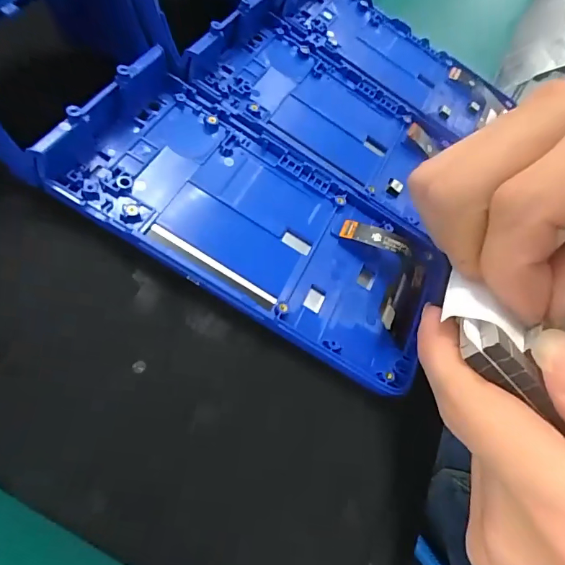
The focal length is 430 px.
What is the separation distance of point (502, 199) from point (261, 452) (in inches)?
4.50

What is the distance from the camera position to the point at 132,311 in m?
0.16

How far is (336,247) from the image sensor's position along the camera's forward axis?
7.70 inches

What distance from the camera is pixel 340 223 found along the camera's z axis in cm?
19.9

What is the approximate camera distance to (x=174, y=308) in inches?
6.44

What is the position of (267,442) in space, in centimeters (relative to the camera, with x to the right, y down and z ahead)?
(-0.6, 5.7, 15.4)

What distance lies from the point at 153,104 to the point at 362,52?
0.478 feet

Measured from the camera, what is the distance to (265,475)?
0.15 meters

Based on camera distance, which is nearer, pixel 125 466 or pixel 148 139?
pixel 125 466

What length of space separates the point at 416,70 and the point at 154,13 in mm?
175

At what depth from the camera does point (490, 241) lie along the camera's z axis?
13.4 centimetres

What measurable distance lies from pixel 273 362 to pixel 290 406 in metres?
0.02

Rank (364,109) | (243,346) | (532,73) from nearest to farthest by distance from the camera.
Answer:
1. (243,346)
2. (364,109)
3. (532,73)

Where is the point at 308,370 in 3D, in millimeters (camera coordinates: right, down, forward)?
(10, 35, 172)

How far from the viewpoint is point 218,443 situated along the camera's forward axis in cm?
14.9

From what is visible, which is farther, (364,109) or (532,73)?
(532,73)

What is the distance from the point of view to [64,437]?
13.3cm

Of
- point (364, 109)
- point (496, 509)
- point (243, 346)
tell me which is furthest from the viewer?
point (364, 109)

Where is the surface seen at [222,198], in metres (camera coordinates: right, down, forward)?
(-0.026, -0.036, 0.185)

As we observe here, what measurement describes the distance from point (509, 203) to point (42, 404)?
15.5 centimetres

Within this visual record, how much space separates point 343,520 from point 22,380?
11.7 cm

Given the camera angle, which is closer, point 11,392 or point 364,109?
point 11,392

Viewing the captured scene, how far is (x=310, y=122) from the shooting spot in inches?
8.81
